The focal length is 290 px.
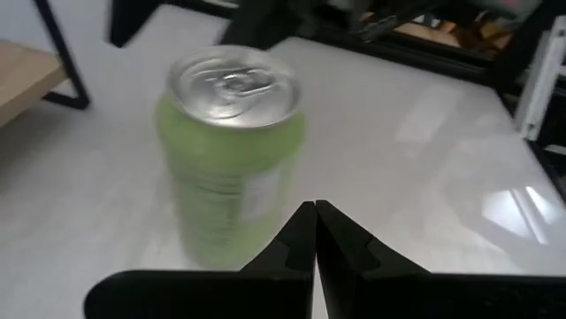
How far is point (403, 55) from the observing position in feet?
1.303

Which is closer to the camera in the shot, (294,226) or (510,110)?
(294,226)

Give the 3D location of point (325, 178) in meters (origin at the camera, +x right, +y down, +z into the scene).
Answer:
(0.035, 0.013, 0.246)

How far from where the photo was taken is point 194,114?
10.0 cm

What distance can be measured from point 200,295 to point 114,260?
0.171 m

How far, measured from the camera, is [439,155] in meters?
0.294

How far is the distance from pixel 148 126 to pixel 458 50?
43.5 cm

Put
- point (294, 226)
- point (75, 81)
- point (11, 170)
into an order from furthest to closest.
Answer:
point (75, 81), point (11, 170), point (294, 226)

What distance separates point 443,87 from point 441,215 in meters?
0.220

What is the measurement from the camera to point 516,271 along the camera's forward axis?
0.223m

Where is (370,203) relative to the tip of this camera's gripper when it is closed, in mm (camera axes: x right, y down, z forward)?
(61, 15, 129)

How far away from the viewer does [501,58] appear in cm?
39.4

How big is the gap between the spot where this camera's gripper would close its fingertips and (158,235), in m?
0.125

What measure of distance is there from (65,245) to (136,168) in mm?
66

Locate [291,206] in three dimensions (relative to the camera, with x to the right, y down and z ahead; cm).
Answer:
(0.5, 3.4, 22.1)

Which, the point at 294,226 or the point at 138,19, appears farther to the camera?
the point at 138,19

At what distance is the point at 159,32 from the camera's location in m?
0.338

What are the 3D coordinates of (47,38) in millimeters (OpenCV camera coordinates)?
(-246, -129, 293)

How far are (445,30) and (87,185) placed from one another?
1.817 ft

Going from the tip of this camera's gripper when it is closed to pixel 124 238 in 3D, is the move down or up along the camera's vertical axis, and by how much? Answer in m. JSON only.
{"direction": "down", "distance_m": 0.029}

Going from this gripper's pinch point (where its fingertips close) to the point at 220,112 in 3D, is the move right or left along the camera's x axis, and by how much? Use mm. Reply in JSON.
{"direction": "left", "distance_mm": 33}

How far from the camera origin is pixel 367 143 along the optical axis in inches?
11.18

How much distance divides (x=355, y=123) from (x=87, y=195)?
0.797 feet

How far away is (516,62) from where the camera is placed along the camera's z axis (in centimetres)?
38.8

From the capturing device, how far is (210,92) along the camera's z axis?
0.106 metres

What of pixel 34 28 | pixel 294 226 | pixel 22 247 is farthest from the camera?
pixel 34 28

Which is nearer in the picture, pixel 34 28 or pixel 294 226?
pixel 294 226
